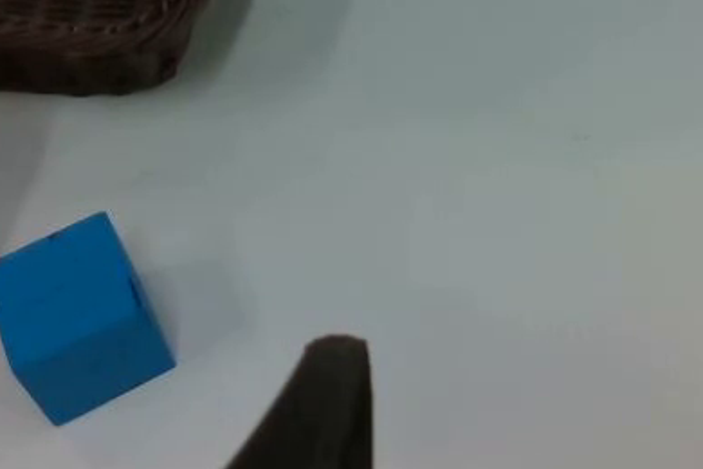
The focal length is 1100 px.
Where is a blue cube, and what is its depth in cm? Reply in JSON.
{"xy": [74, 316], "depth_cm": 39.1}
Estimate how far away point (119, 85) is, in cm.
51.1
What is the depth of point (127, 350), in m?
0.40
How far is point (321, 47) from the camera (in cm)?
53.3
